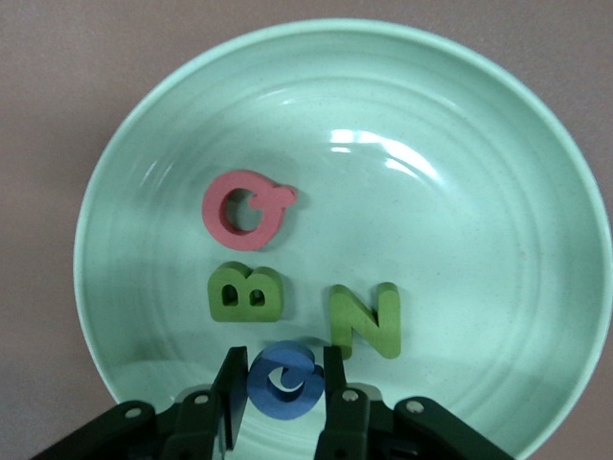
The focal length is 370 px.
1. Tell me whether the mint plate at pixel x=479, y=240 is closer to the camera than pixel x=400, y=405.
No
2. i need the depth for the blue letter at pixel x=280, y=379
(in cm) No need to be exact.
Roughly 16 cm.
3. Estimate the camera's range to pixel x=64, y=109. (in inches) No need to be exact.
Its depth is about 6 in.
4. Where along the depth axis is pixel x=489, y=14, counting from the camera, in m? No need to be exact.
0.13 m from the camera.
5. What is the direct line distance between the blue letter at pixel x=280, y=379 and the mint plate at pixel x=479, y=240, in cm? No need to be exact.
10 cm
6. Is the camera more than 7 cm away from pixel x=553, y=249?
Yes
